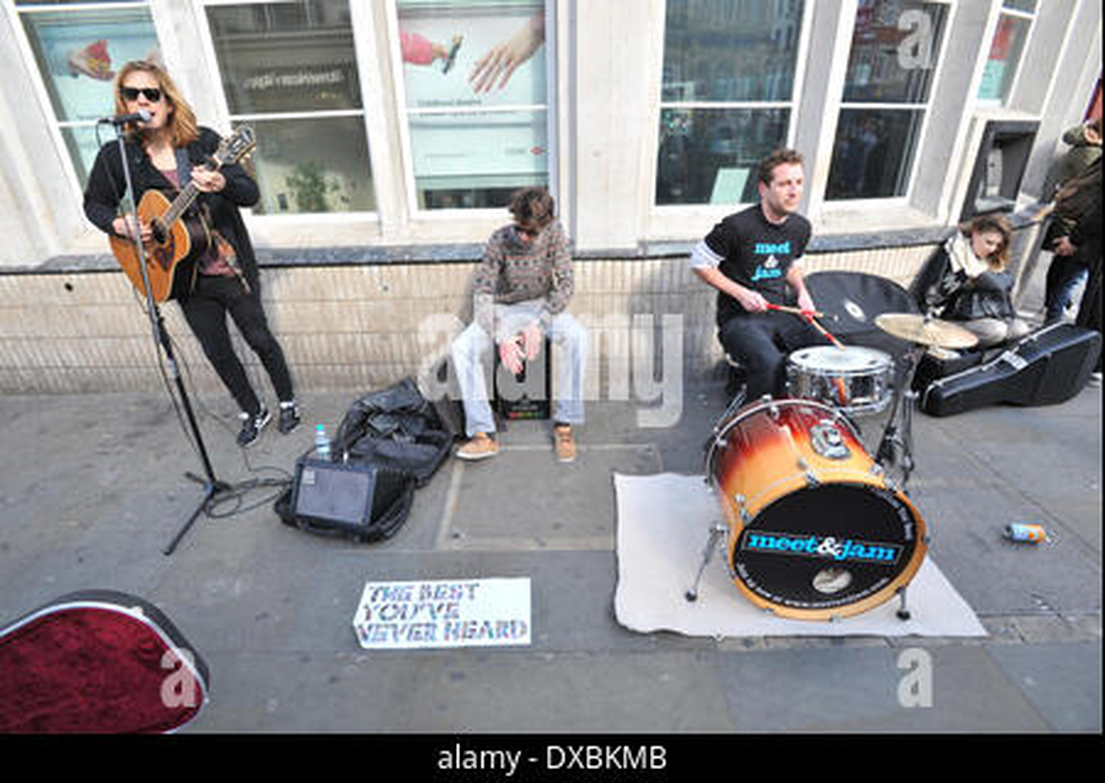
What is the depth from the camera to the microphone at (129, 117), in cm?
273.3
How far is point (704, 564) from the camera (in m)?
2.578
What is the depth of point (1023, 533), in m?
2.944
